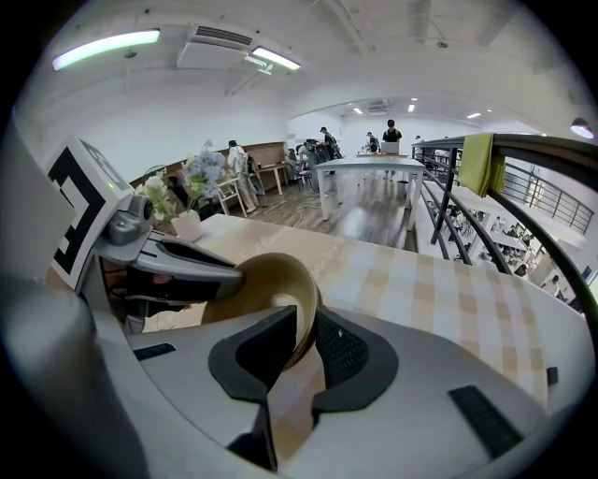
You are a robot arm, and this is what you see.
[INFO] Euclidean the surface at (322, 240)–the surface at (381, 262): 0.12 meters
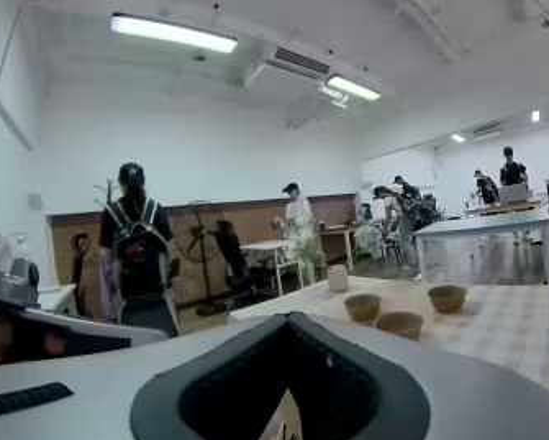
[INFO] Euclidean the surface at (217, 43)–the surface at (353, 184): 3.69 meters
